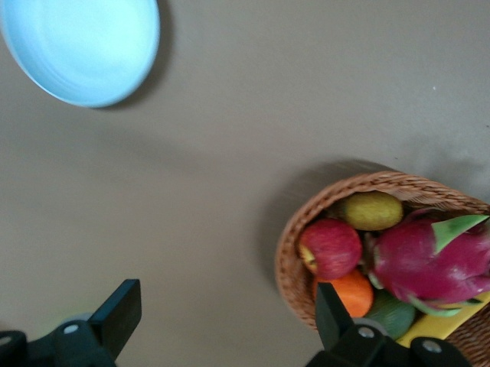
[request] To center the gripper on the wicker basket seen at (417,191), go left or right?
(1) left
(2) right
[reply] 2
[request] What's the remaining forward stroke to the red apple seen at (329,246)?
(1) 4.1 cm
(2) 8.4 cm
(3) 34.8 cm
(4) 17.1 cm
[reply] 4
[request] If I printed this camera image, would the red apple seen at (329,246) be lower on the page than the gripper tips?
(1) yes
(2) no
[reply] 2
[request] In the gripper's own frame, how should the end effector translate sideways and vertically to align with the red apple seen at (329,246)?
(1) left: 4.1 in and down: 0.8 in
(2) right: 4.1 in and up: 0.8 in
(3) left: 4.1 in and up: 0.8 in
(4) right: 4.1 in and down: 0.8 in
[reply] 4
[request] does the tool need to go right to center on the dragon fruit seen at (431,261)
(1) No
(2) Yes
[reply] 2
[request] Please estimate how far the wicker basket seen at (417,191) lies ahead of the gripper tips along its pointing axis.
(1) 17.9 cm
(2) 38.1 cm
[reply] 1
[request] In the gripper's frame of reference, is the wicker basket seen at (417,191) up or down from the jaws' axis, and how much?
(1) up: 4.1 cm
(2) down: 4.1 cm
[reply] 1
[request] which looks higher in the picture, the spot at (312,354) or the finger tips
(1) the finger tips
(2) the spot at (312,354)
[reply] 1
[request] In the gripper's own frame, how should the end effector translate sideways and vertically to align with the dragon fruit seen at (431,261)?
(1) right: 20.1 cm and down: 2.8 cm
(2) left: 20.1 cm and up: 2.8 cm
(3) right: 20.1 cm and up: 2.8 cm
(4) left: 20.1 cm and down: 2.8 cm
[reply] 1
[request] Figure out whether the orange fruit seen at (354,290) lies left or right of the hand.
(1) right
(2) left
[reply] 1
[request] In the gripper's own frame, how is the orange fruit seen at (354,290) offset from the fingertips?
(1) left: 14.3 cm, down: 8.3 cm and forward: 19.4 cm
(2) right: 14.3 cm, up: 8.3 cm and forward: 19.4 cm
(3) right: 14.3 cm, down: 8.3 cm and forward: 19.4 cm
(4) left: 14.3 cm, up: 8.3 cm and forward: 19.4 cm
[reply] 3
